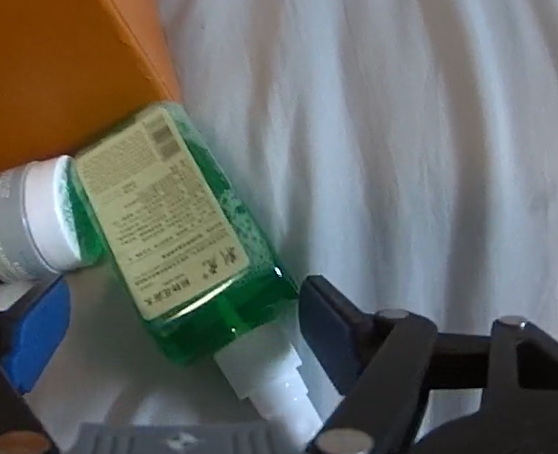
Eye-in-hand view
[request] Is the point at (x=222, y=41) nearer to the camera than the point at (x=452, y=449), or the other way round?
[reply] Should be the point at (x=452, y=449).
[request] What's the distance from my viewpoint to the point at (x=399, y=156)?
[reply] Around 19.1 cm.
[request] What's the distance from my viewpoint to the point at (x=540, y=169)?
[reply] Around 18.4 cm.
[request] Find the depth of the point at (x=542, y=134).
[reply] The camera is 18.7 cm from the point at (x=542, y=134).
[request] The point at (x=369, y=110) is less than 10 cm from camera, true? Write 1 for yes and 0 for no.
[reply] 0
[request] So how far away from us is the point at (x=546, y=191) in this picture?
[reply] Estimated at 18.1 cm.
